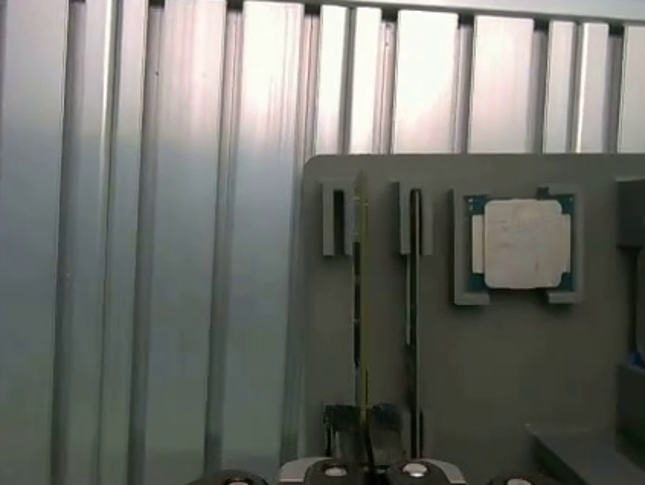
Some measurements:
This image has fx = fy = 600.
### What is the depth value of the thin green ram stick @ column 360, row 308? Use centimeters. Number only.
30.4

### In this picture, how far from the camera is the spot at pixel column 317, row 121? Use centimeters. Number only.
31.1

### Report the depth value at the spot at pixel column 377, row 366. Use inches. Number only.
12.0

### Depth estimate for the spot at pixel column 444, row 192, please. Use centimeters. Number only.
30.4

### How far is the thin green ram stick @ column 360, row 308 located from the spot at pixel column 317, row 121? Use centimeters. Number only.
9.9

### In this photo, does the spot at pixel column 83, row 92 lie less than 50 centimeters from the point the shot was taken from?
Yes.

